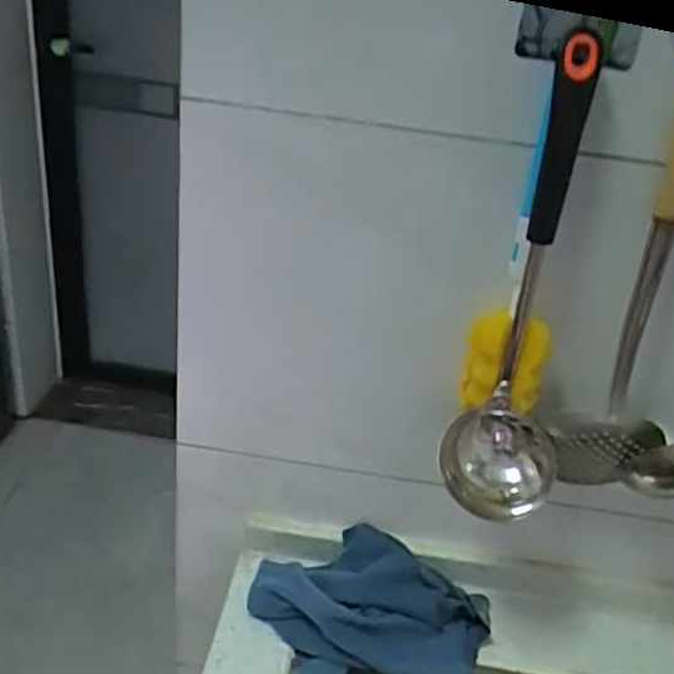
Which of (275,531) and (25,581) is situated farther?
(25,581)

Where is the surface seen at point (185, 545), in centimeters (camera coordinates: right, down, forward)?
(-15.0, 20.5, 75.8)

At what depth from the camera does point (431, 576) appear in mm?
674

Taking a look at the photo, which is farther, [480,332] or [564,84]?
[480,332]

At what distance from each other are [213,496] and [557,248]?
1.304 feet

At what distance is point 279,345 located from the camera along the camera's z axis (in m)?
0.98

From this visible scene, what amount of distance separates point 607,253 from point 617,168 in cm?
6.5

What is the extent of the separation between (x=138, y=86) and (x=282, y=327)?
1023 millimetres

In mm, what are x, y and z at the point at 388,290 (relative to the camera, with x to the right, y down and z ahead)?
(57, -51, 858)

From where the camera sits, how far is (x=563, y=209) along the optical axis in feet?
1.67

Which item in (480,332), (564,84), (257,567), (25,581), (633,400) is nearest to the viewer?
(564,84)

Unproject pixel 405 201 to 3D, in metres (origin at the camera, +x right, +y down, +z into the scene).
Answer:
(0.063, -0.125, 0.708)

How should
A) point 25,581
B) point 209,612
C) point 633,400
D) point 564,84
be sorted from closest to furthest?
1. point 564,84
2. point 633,400
3. point 209,612
4. point 25,581

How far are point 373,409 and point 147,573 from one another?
3.033 ft

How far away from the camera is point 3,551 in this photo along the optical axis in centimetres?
165.6

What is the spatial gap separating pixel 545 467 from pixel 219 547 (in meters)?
0.35

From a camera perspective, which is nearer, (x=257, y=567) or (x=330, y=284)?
(x=257, y=567)

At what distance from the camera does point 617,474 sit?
1.991 feet

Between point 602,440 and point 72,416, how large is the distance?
6.343 ft

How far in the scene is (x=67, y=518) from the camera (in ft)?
5.83

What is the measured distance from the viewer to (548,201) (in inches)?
19.97

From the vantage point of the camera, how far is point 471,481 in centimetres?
55.1

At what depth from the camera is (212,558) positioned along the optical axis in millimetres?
764
